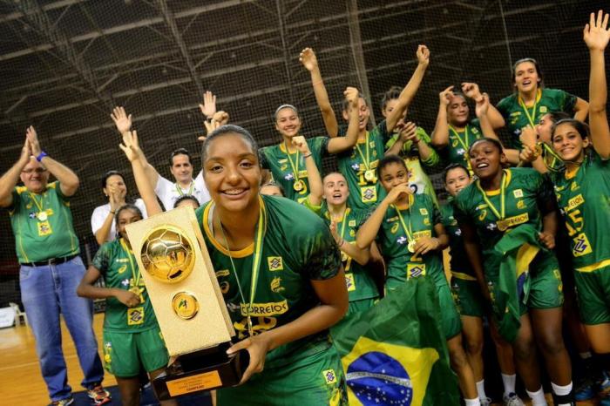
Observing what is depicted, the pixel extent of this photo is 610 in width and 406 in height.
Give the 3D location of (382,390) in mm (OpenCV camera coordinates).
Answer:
(441, 1073, 3477)

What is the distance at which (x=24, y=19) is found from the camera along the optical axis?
11.3 meters

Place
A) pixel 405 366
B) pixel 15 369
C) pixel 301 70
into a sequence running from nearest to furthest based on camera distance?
1. pixel 405 366
2. pixel 15 369
3. pixel 301 70

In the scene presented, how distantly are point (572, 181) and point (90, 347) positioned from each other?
3.78m

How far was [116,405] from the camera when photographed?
4875 mm

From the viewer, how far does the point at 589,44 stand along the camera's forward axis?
369 cm

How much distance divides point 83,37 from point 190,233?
38.2ft

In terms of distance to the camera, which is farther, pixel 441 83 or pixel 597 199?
pixel 441 83

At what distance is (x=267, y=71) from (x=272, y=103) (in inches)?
29.2

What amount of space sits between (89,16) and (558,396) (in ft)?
35.7

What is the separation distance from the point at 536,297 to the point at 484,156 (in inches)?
36.0

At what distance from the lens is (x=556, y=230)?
389 centimetres

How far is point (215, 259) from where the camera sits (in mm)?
2061

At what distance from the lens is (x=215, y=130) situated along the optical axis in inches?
77.2

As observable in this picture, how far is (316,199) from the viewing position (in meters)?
4.38

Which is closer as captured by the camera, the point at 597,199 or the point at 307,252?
the point at 307,252

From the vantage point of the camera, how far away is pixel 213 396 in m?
4.79

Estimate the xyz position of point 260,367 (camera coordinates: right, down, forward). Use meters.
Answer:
(-0.13, 0.49, 1.82)

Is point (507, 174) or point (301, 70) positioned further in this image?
point (301, 70)

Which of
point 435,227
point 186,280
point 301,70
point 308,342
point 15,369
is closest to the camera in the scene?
point 186,280

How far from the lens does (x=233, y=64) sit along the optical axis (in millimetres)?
13117

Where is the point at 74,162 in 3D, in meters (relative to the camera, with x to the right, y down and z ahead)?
(-5.33, -0.94, 14.06)

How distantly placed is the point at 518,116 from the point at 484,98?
44cm
